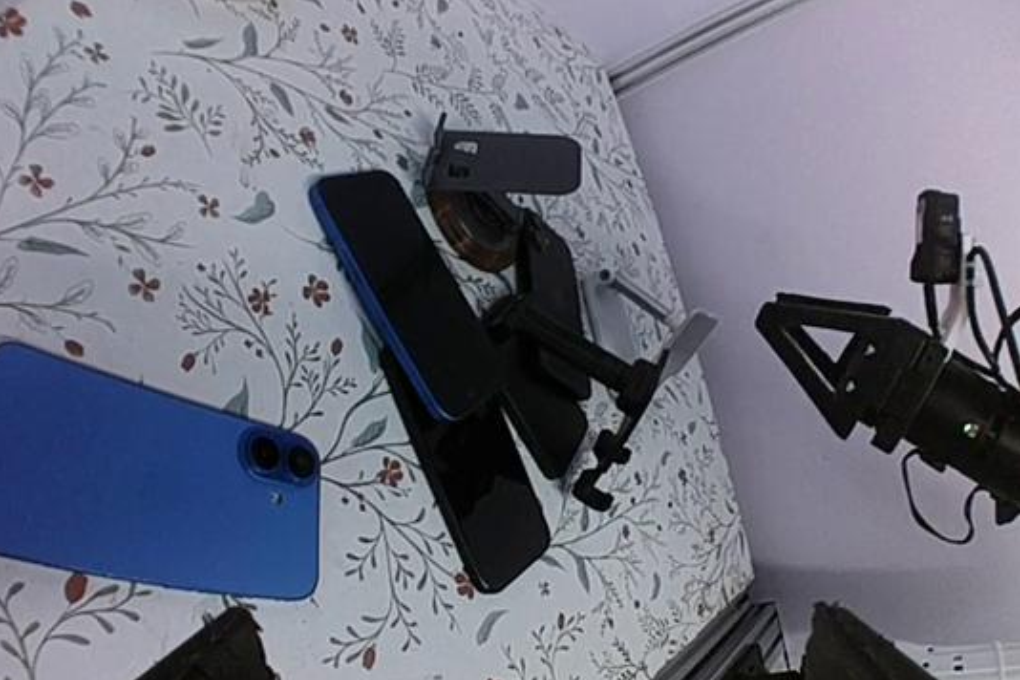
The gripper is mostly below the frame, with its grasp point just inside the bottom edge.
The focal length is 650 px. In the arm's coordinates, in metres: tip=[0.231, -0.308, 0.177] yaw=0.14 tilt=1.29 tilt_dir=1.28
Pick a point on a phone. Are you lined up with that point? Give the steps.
Phone: pixel (96, 474)
Going straight down, the gripper lands at: (127, 642)
Offset right in the image ≈ -0.027 m
Offset up in the image ≈ 0.052 m
Image right, in the arm's axes = (cos(yaw), sin(yaw)) = (cos(0.14), sin(0.14)) = (0.990, 0.140)
Image up, in the arm's axes = (-sin(yaw), cos(yaw)) = (-0.140, 0.990)
Move = offset right × image right + offset up × image up = -0.027 × (0.990, 0.140) + 0.052 × (-0.140, 0.990) = (-0.034, 0.048) m
New position = tip + move = (0.231, -0.308) + (-0.034, 0.048) = (0.197, -0.260) m
Length of the move = √((-0.034)² + 0.048²) = 0.059 m
Lined up (within 0.02 m)? 0.059 ≥ 0.02, so no
